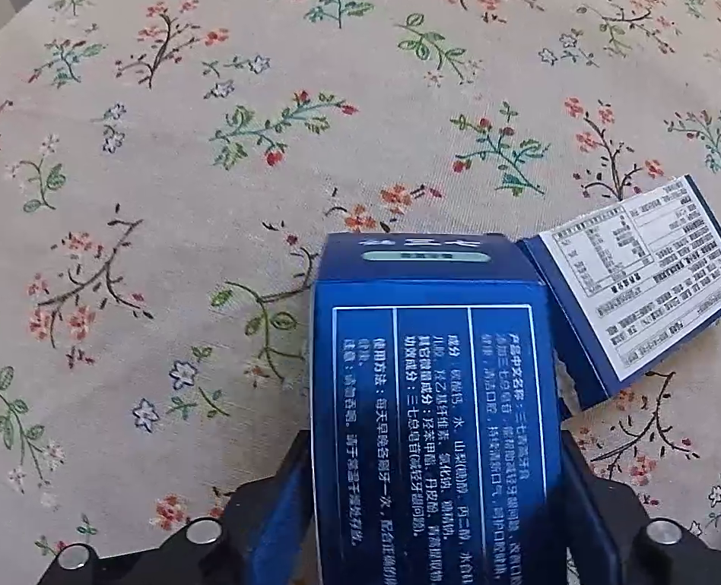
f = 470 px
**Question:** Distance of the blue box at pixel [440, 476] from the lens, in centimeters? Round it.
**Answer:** 9

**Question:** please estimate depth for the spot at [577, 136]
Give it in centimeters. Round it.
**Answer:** 18

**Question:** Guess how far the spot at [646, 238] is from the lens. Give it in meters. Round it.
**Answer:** 0.14

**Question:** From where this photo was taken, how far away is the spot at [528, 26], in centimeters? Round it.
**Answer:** 19

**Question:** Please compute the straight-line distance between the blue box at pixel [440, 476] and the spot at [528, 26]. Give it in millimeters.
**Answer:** 207

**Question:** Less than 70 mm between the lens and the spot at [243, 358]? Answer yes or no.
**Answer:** no

